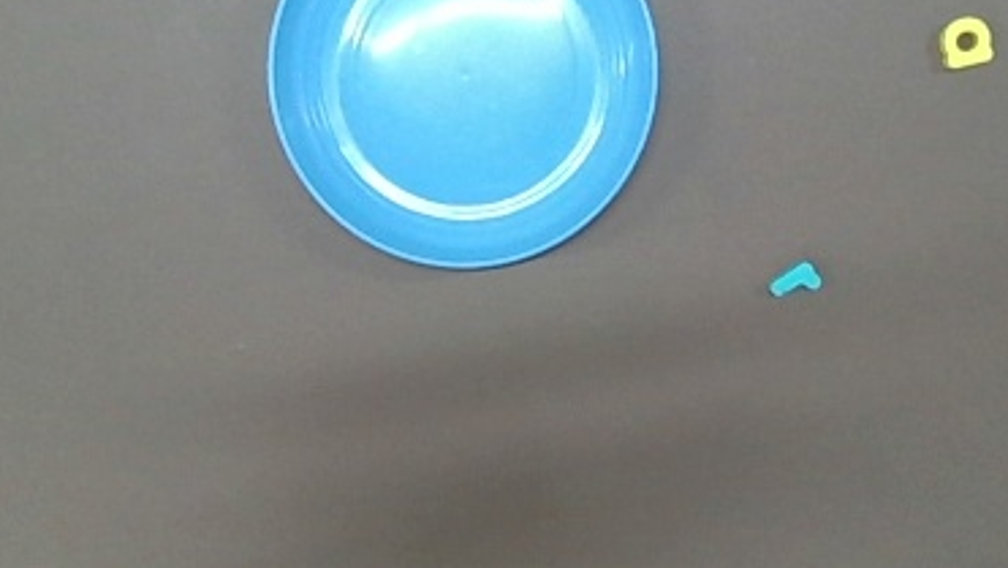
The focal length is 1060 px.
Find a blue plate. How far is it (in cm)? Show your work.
Position in the image: (463, 61)
Opposite edges: (270, 72), (656, 72)
Size in the image = 656 - 270 = 386 px
True size ≈ 19.6 cm
Distance = focal length · true size / size in the image = 1060 · 19.6 / 386 = 53.8 cm
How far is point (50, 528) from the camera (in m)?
0.584
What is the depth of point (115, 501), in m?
0.582
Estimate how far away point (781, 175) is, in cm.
56.2
